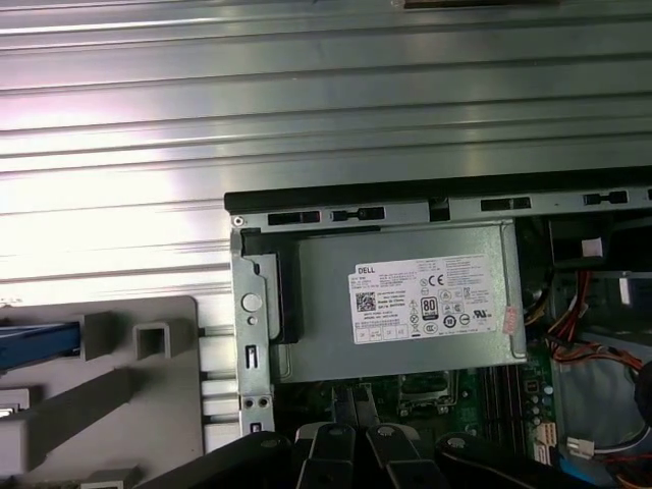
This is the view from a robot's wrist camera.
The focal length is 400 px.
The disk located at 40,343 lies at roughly 28.1 centimeters from the camera.
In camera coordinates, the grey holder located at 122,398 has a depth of 34.5 centimeters.
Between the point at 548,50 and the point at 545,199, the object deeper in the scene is the point at 548,50.
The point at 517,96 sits 38.7 centimeters from the camera.
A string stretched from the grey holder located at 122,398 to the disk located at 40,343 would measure 9.3 centimeters.
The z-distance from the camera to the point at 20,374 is 35.2 centimeters.
